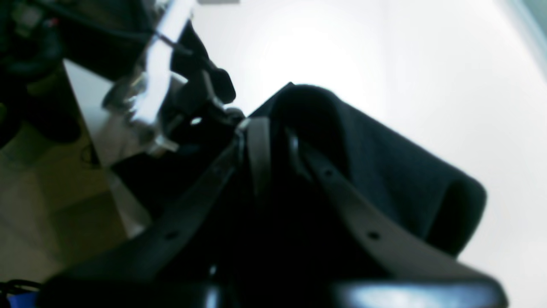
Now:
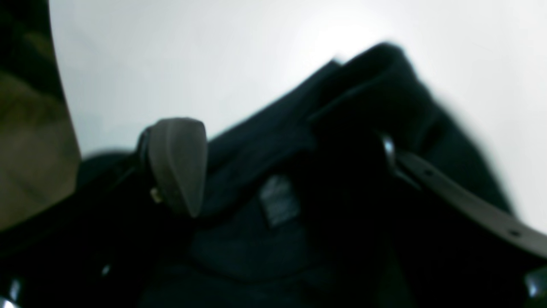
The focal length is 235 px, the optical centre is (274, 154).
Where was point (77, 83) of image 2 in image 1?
[90, 88]
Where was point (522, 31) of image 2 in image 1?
[397, 70]
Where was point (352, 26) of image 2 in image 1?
[298, 60]
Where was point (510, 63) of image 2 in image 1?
[391, 89]
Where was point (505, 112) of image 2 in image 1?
[388, 118]
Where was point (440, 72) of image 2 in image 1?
[351, 93]
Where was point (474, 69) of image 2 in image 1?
[371, 91]
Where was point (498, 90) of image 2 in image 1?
[384, 105]
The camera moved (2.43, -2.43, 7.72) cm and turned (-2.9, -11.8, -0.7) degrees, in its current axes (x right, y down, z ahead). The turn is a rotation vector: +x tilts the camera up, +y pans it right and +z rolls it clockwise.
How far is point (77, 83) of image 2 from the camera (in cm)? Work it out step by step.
Same point in image 1: (90, 88)
Lens distortion: small
Without the rotation = (90, 88) rotated by (2.9, 11.8, 0.7) degrees = (157, 82)
Disparity in x = 157 - 77 = 80 px
Pixels from centre = 157 - 274 = -117 px
Depth = (focal length * move right - pixels from centre * move ahead) / disparity = (235 * 2.43 - (-117) * 7.72) / 80 = (571.05 - (-903.24)) / 80 = 1474.29 / 80 = 18.4 cm
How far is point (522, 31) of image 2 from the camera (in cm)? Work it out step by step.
Same point in image 1: (397, 70)
Lens distortion: too large to triangulate
Estimated depth ≈ 17.9 cm
